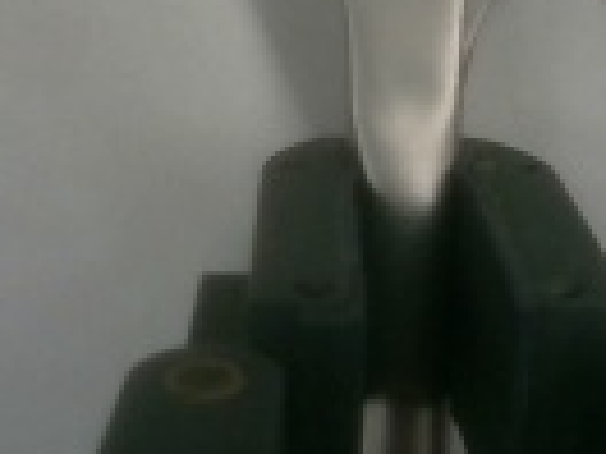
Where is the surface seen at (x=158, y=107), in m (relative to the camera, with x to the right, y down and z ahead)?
(-0.017, -0.014, 0.119)

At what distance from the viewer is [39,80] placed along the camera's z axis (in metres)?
0.119

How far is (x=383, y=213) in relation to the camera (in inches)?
3.61

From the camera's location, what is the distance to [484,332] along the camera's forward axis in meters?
0.081

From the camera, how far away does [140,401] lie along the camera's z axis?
0.065 m

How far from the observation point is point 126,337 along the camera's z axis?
0.393ft

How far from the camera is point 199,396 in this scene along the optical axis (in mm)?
66

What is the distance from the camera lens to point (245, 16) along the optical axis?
119 millimetres

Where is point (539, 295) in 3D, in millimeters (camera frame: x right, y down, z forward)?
(17, 5, 71)

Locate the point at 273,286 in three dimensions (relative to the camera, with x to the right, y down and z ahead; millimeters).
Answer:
(-2, 4, 74)

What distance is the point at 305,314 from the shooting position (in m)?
0.071

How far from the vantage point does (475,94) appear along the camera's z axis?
0.393 ft
